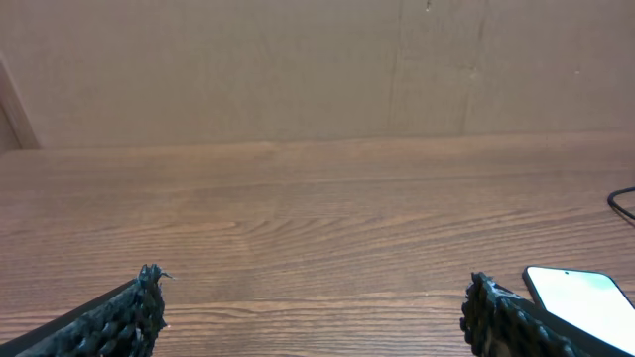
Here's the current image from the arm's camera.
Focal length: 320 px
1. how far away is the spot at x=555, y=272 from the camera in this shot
12.2 in
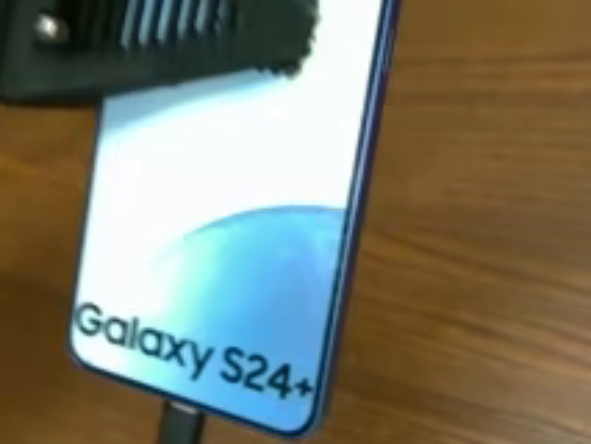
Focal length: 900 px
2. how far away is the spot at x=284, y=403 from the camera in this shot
8.6 in
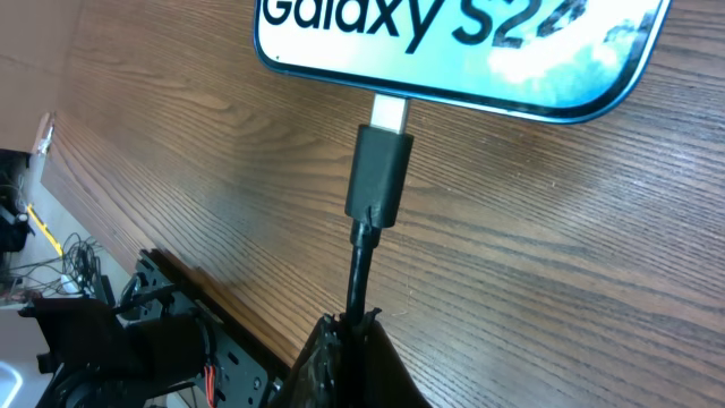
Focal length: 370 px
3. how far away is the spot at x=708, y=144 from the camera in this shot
7.8 in
